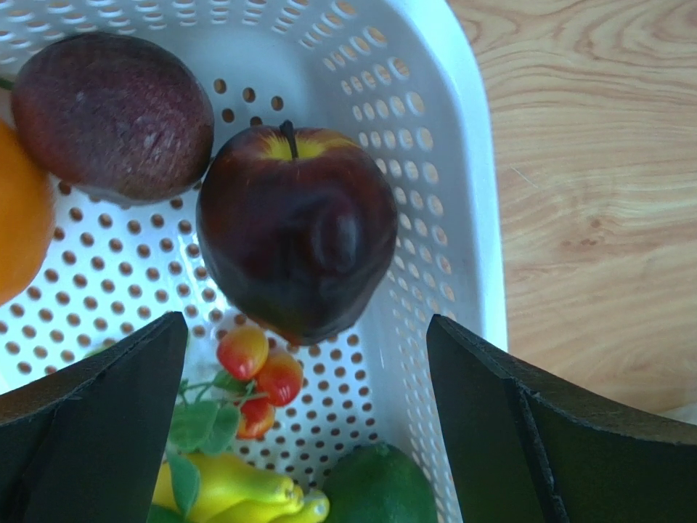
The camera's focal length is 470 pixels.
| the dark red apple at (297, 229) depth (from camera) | 14.1 centimeters. |
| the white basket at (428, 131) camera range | 14.5 centimeters. |
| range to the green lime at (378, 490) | 24.4 centimeters. |
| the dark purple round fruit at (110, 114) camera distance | 13.8 centimeters. |
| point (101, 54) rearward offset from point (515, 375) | 4.2 centimeters. |
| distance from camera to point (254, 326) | 22.9 centimeters. |
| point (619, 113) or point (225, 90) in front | Point (225, 90). |
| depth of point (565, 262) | 27.3 centimeters. |
